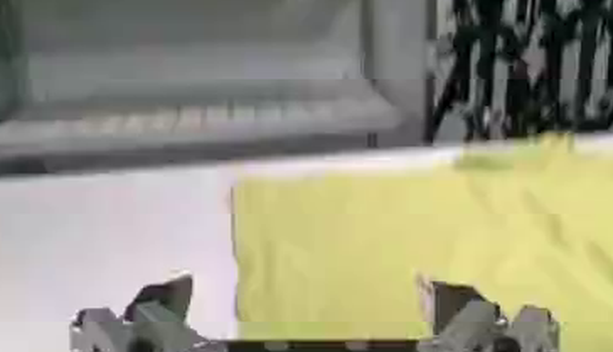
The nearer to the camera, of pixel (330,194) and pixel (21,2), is pixel (330,194).
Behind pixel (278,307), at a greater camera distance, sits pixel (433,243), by 85 millimetres.
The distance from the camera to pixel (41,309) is 404 millimetres.
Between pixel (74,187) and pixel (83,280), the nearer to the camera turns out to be pixel (83,280).
